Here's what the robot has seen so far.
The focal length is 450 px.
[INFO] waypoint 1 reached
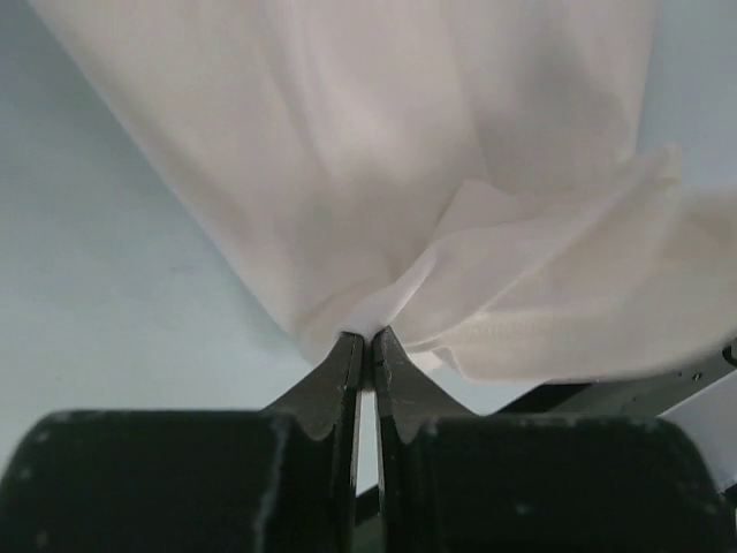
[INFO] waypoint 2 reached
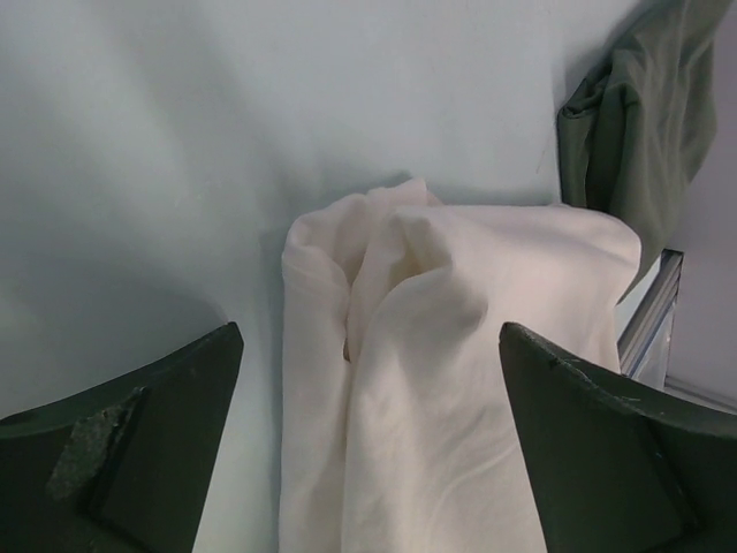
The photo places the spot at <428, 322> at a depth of 151 mm.
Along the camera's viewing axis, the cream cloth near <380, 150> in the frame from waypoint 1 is 191 mm out.
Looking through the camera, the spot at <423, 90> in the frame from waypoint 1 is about 183 mm away.
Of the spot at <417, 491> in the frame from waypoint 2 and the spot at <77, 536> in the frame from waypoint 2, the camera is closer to the spot at <77, 536> in the frame from waypoint 2.
